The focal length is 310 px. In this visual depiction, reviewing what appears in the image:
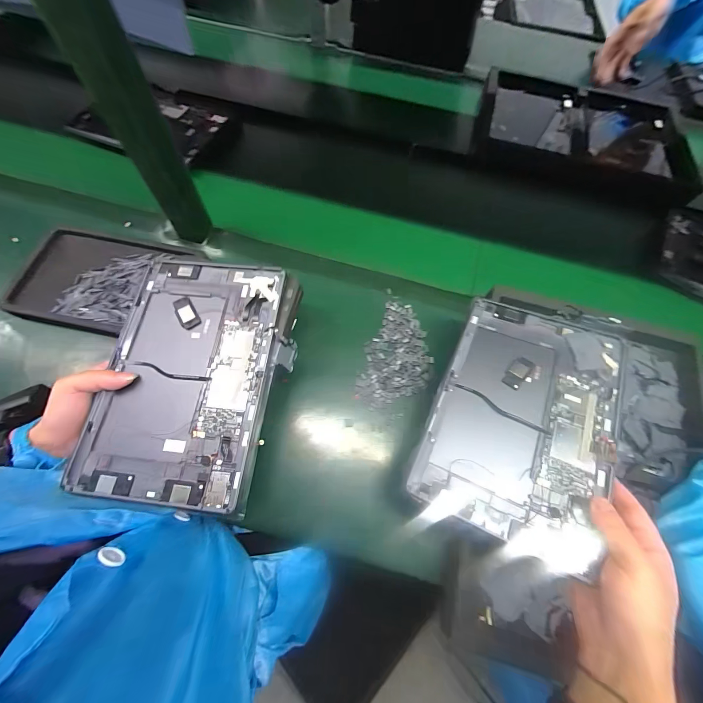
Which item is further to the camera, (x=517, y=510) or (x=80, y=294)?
(x=80, y=294)

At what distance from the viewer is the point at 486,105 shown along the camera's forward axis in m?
0.671

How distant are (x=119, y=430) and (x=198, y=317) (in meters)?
0.136

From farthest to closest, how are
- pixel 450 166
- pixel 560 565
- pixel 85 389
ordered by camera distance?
1. pixel 450 166
2. pixel 560 565
3. pixel 85 389

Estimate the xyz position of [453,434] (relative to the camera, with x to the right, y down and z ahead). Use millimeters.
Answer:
(108, 88, 323)

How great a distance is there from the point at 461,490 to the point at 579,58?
3.796ft

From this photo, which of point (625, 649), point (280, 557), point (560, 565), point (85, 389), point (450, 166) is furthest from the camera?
point (450, 166)

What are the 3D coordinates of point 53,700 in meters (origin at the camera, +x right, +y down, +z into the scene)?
(-0.146, 0.171, 0.150)

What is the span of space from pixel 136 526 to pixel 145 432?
0.280 feet

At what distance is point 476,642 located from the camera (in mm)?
893

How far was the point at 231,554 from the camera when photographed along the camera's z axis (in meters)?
0.346

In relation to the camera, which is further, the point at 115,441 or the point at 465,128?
the point at 465,128

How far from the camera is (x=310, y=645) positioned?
34.14 inches

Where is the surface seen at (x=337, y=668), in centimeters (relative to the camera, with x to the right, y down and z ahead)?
(-3.8, 85.0, 82.0)

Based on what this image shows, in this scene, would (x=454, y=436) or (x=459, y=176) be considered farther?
(x=459, y=176)

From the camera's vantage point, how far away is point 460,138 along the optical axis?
2.070ft

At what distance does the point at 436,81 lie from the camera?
0.751 meters

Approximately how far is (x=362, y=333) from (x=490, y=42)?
3.360 ft

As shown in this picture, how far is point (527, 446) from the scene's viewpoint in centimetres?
30.7

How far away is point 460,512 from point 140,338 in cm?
37.5

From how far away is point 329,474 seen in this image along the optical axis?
1.274 feet

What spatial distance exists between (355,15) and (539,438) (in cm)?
101.9

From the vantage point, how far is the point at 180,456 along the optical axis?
0.292 m
